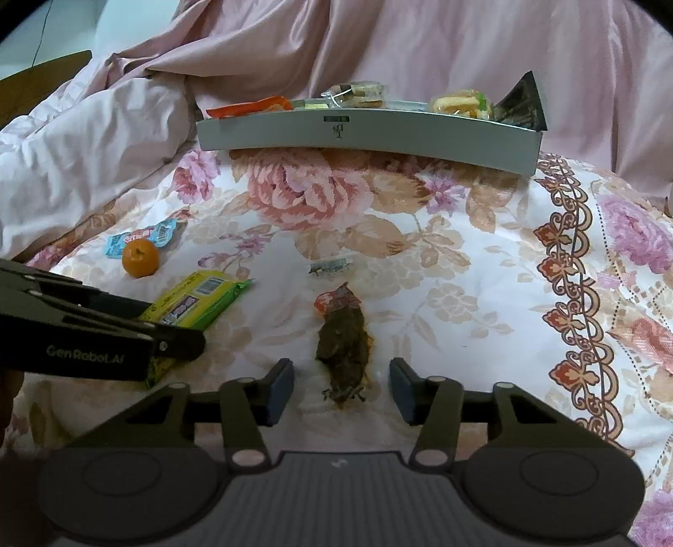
How much greater is the camera distance to pixel (326, 185) than to pixel (427, 249)?
Answer:
About 5.5 centimetres.
Estimate how far from the lens pixel (263, 220) is.
Answer:
Estimated at 29.8 centimetres.
Is pixel (220, 324) nearer the camera than pixel (303, 58) is? Yes or no?
Answer:
yes
Need depth of pixel (450, 168) from the camera.
Answer:
Close to 23.9 centimetres.
distance from camera to pixel (356, 96)?
Answer:
Somewhere near 24.0 centimetres.
Using depth, how far is pixel (450, 168) from pixel (220, 324)?
Answer:
21.8 centimetres or so.
